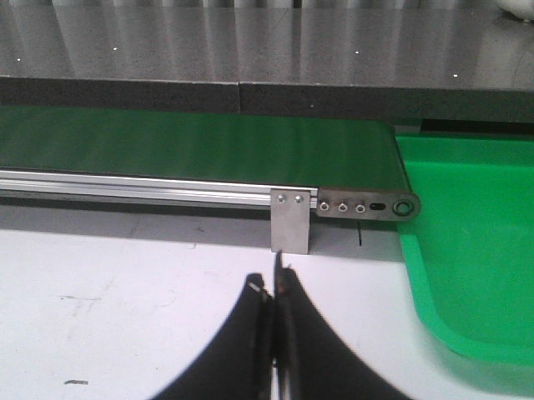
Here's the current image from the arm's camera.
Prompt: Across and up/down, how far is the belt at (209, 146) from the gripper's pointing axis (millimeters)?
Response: The sideways and vertical offset from the gripper's axis to the belt at (209, 146) is 59 millimetres to the left and 29 millimetres down.

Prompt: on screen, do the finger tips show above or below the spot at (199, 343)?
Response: In the photo, the finger tips are above the spot at (199, 343).

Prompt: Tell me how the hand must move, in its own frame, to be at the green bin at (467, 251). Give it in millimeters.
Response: Using the gripper's own axes, the move from the fingertips to the green bin at (467, 251) is 179 millimetres to the right, 112 millimetres down and 234 millimetres forward.

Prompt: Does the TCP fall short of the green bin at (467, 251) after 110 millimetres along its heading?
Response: yes

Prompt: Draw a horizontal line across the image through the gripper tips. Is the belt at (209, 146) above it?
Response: Yes.

